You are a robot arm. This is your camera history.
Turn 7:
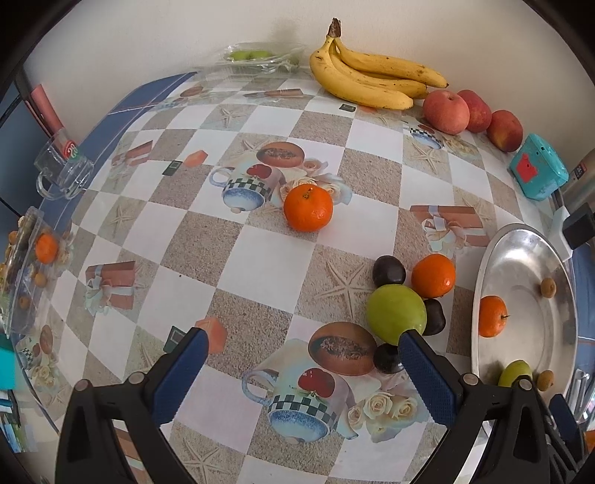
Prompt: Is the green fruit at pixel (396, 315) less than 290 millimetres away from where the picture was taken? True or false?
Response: true

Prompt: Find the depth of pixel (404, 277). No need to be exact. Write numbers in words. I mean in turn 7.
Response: one hundred sixty-three millimetres

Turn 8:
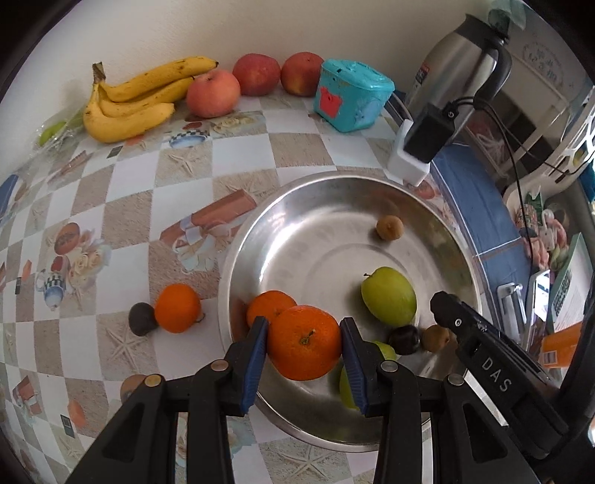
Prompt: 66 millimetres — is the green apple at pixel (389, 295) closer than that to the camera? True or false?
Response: false

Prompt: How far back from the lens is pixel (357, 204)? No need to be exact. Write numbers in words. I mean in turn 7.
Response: two hundred three millimetres

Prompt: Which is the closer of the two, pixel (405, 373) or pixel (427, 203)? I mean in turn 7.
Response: pixel (405, 373)

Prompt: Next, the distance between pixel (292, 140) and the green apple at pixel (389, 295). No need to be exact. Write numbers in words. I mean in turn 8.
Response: two hundred three millimetres

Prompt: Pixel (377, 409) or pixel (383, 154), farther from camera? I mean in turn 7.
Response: pixel (383, 154)

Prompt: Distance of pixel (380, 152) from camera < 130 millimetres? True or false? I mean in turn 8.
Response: false

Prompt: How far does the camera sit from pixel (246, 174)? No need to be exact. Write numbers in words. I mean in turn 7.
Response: two hundred nineteen millimetres

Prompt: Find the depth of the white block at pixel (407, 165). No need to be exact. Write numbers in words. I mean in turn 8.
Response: two hundred thirty-seven millimetres

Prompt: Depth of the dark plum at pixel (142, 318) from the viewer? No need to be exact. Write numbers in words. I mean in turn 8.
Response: one hundred thirty-eight millimetres

